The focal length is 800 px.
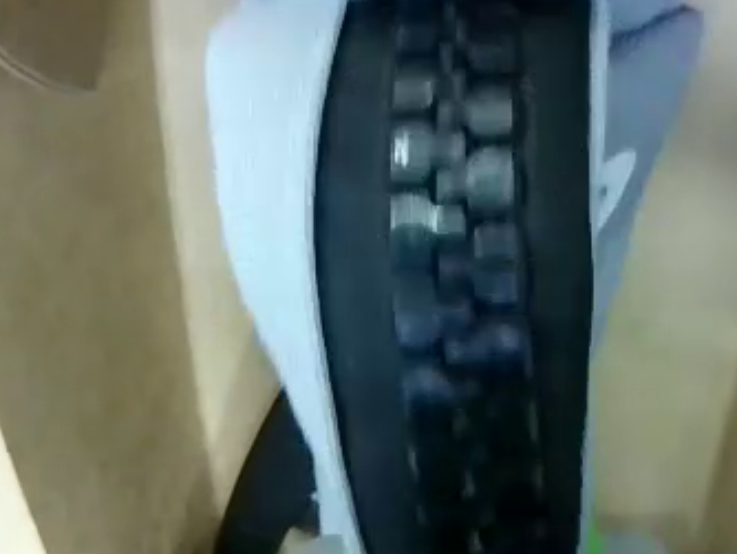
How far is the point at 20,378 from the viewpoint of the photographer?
158 millimetres

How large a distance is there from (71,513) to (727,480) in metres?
0.183

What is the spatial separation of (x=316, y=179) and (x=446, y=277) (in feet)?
0.052

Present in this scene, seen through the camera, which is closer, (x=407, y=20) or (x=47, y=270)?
(x=407, y=20)

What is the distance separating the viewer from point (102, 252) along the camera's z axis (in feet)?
0.610

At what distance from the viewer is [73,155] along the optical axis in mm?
170

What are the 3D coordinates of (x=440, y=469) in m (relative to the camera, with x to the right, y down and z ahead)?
(0.007, 0.019, 0.078)

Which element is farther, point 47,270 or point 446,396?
point 47,270

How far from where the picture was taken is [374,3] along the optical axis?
7.7 cm

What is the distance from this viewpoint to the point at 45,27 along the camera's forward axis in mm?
151

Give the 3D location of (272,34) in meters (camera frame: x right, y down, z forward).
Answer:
(-0.011, -0.026, 0.084)

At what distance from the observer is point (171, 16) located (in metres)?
0.192

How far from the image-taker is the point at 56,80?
6.27 inches

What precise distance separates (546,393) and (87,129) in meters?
0.135

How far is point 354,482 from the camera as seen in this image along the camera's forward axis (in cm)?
8.2

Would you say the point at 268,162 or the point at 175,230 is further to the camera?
the point at 175,230

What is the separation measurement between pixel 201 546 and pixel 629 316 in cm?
15.4

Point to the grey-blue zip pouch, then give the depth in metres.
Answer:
(451, 188), 0.071 metres
